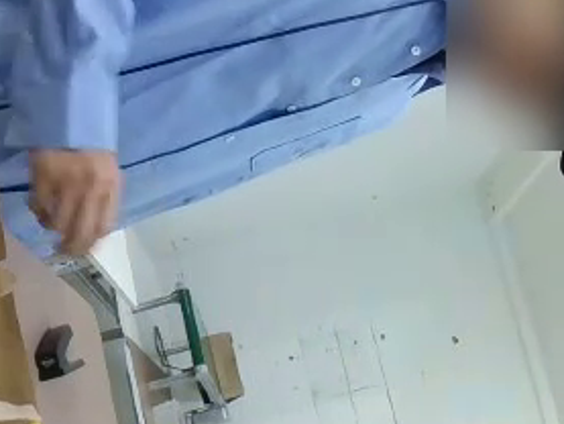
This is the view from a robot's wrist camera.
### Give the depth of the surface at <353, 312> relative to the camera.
359 centimetres

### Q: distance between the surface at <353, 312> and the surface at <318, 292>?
20 centimetres

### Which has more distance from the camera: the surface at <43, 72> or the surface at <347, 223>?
the surface at <347, 223>

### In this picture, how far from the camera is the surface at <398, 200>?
378 centimetres

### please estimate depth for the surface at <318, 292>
364 centimetres

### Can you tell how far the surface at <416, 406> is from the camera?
341 centimetres

